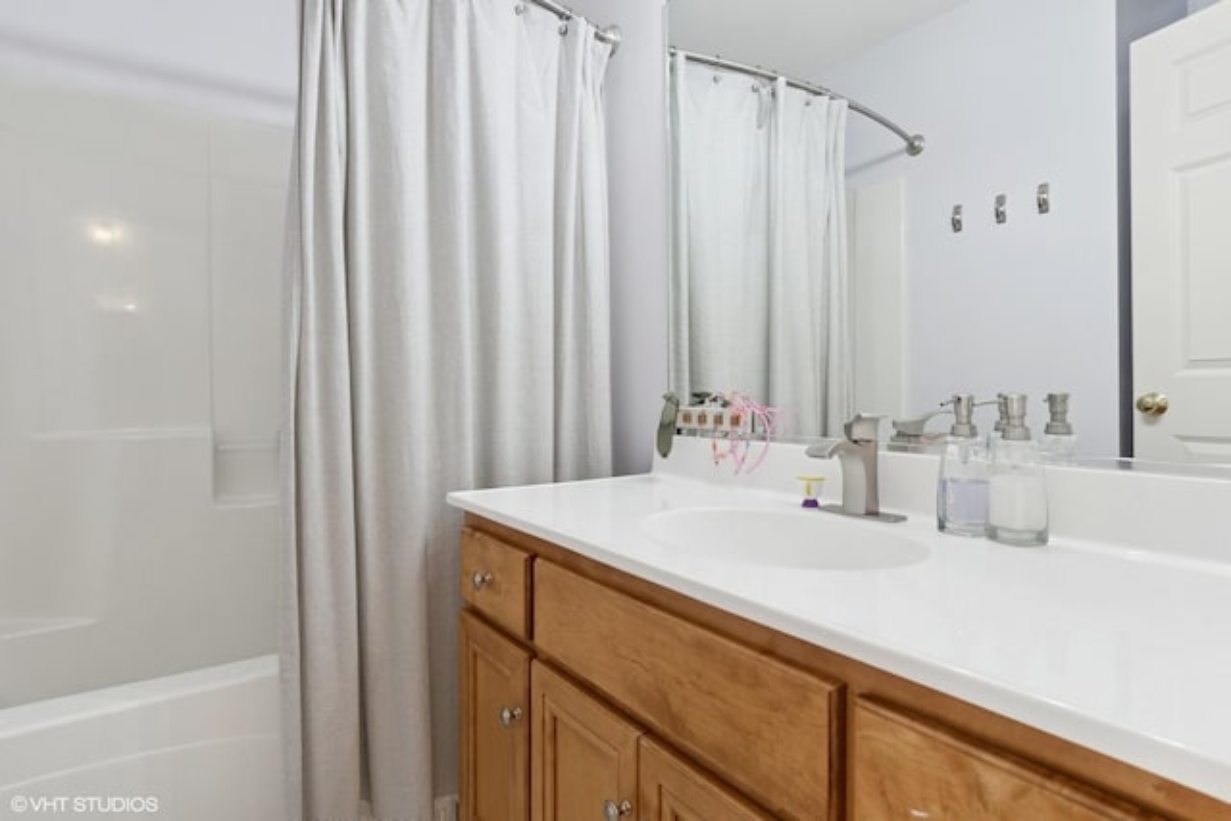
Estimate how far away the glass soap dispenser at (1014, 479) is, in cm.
87.7
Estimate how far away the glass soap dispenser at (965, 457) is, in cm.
93.8
